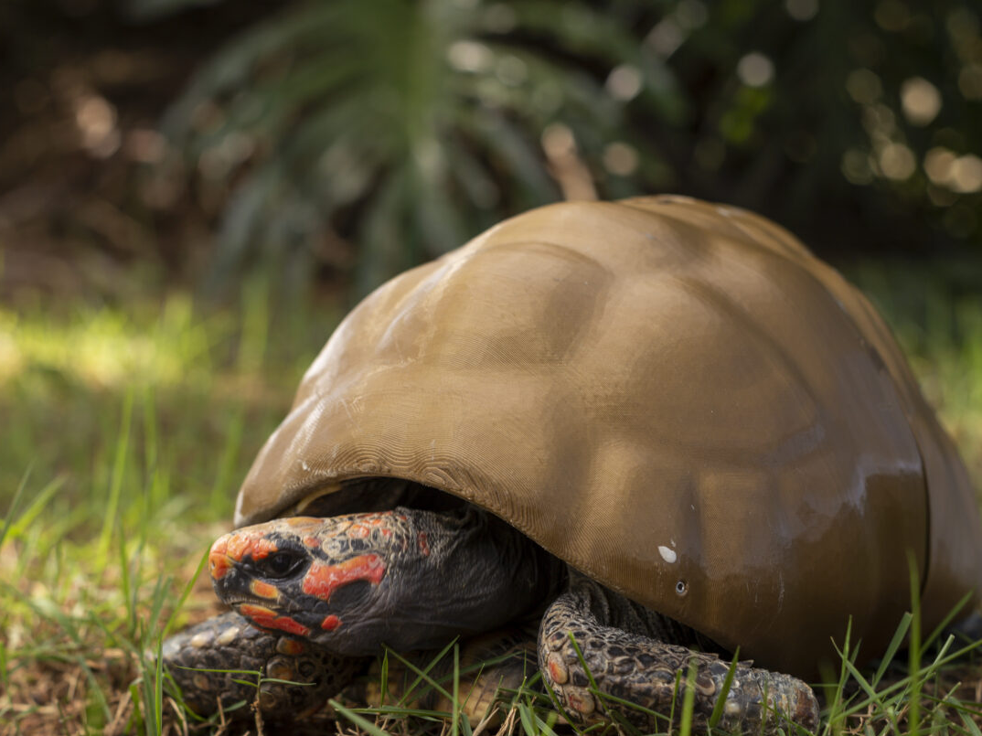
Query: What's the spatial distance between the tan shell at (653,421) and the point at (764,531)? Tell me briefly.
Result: Roughly 4.8 centimeters in a straight line.
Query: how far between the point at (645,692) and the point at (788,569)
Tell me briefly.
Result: I'd say 6.3 centimeters.
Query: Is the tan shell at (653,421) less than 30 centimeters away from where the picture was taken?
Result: No
